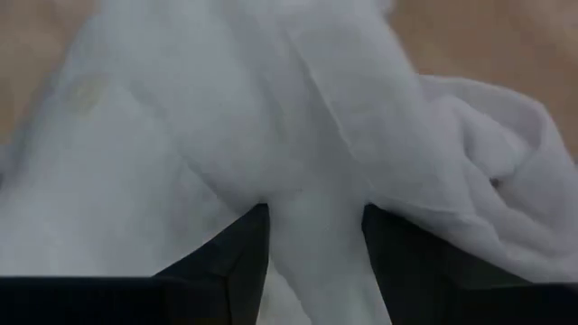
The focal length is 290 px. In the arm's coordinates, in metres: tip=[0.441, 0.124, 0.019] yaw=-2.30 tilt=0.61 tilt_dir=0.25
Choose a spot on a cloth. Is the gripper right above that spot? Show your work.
Cloth: pixel (228, 105)
Where the gripper would land: (319, 213)
Gap right in the image ≈ -0.033 m
Gap up in the image ≈ 0.042 m
Image right, in the arm's axes = (cos(yaw), sin(yaw)) = (cos(-2.30), sin(-2.30)) = (-0.666, -0.746)
Image up, in the arm's axes = (-sin(yaw), cos(yaw)) = (0.746, -0.666)
Move = gap right × image right + gap up × image up = -0.033 × (-0.666, -0.746) + 0.042 × (0.746, -0.666) = (0.053, -0.003) m
Goal = tip + move = (0.441, 0.124) + (0.053, -0.003) = (0.494, 0.121) m
Distance to move = √(0.053² + (-0.003)²) = 0.053 m
Lined up (within 0.02 m)? 0.053 ≥ 0.02, so no
